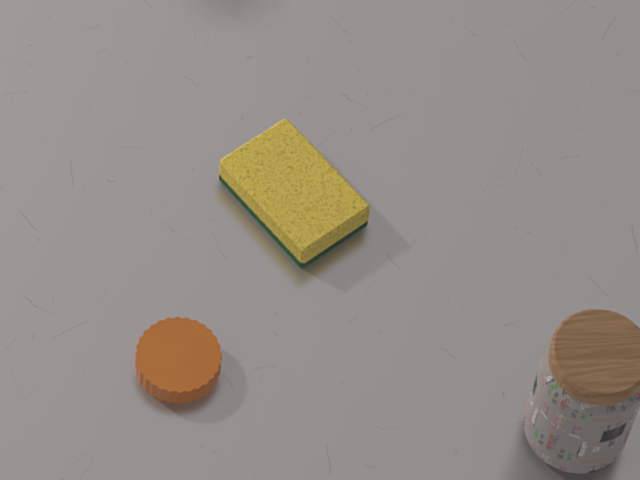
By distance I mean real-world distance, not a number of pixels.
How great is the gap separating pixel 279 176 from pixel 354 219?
0.060m

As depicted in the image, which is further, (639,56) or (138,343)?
(639,56)

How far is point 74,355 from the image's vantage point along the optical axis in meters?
1.686

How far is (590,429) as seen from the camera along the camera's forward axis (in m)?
1.608

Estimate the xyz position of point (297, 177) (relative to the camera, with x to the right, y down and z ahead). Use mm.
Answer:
(-15, -43, 1743)

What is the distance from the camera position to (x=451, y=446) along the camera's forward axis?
1671 millimetres

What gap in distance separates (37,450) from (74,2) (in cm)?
36.3

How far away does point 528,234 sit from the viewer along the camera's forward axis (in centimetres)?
176.2

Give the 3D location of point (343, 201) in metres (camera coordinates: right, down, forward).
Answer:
(0.016, -0.026, 1.735)

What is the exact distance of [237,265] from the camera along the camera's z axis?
1.731 m

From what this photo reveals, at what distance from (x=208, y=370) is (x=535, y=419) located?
21.7 centimetres

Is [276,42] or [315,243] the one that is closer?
[315,243]

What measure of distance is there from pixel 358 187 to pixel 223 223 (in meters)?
0.100

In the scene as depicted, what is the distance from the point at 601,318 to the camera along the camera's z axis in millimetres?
1604

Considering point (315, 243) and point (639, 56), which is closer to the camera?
point (315, 243)

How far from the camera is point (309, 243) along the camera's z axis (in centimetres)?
171.6

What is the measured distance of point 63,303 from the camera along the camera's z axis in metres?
1.706

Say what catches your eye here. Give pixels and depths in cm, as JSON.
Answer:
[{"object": "cap", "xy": [178, 360], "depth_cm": 167.1}, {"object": "jar", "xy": [585, 392], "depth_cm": 157.7}]
